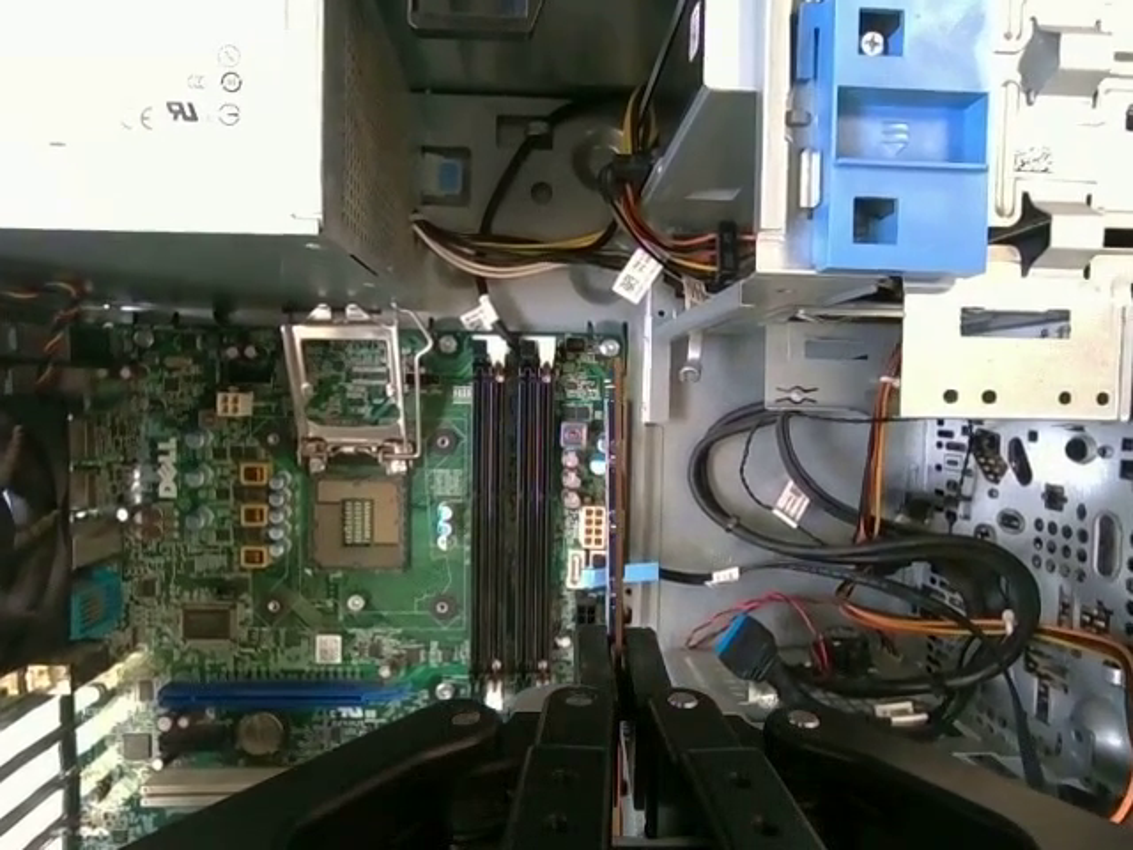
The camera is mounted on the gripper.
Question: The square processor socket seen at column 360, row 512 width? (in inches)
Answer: 1.6 inches

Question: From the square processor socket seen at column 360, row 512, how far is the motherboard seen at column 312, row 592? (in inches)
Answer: 1.7 inches

